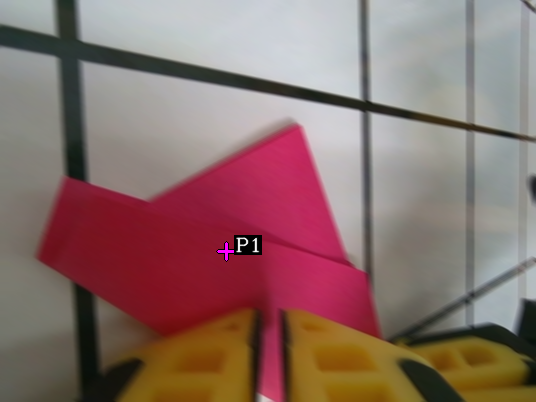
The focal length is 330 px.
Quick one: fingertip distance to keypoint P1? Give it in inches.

1.0 inches

